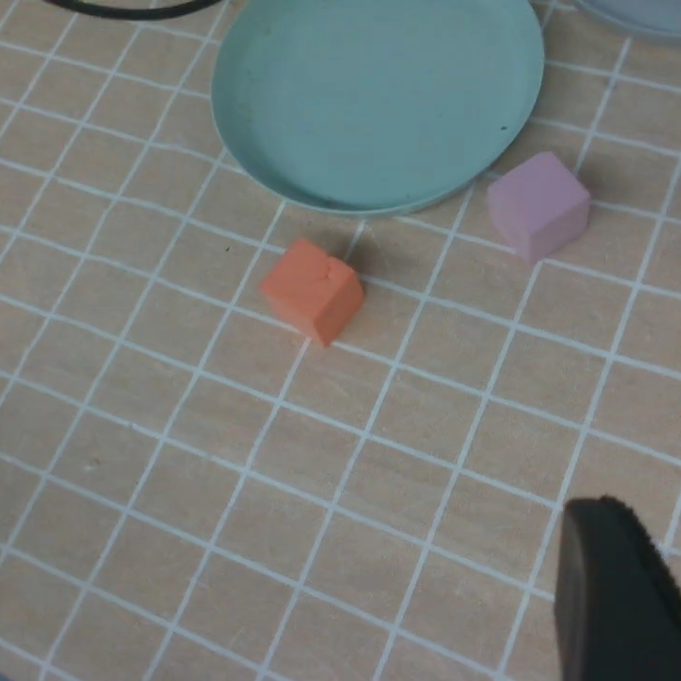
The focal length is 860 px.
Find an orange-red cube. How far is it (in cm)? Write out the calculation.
Pixel: (309, 287)
Opposite edges: (276, 264), (349, 318)
Size in the image = √((349 − 276)² + (318 − 264)²) = 91 px
Physical size ≈ 4.6 cm
Depth = focal length × physical size ÷ size in the image = 860 × 4.6 ÷ 91 = 43.5 cm
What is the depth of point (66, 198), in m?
0.519
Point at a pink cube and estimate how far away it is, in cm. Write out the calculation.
Pixel: (536, 197)
Opposite edges: (501, 232), (578, 181)
Size in the image = √((578 − 501)² + (232 − 181)²) = 92 px
Physical size ≈ 4.5 cm
Depth = focal length × physical size ÷ size in the image = 860 × 4.5 ÷ 92 = 42.1 cm
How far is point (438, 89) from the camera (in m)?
0.494
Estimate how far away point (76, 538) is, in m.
0.436
